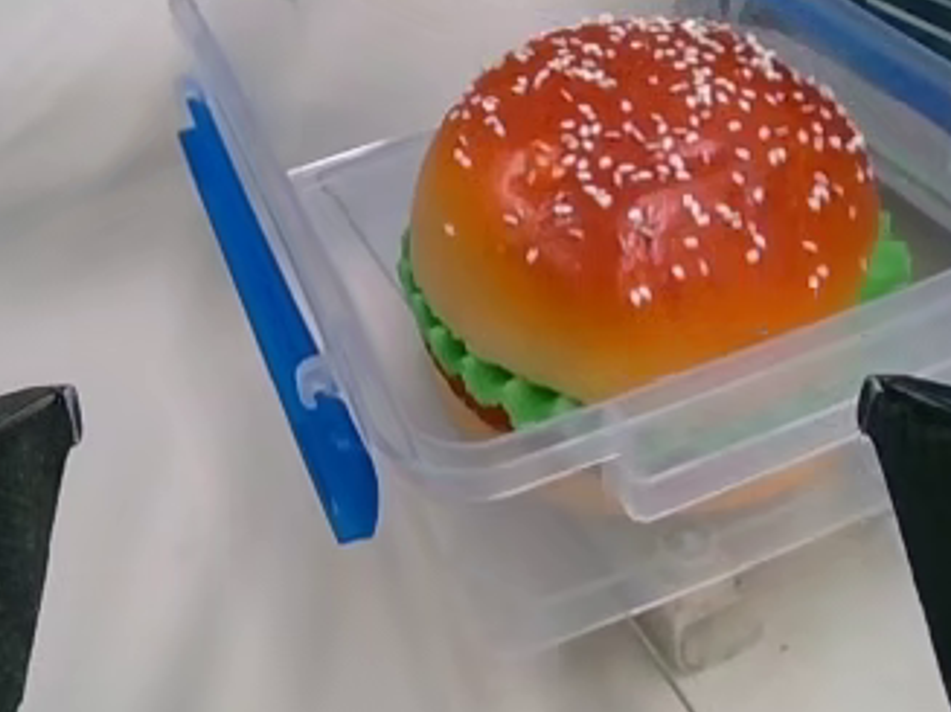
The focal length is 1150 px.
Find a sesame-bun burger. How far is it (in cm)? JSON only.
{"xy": [647, 201], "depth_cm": 20.5}
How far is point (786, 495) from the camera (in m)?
0.24
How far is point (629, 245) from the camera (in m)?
0.20
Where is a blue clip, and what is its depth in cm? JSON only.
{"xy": [341, 472], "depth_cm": 20.8}
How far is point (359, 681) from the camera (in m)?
0.25
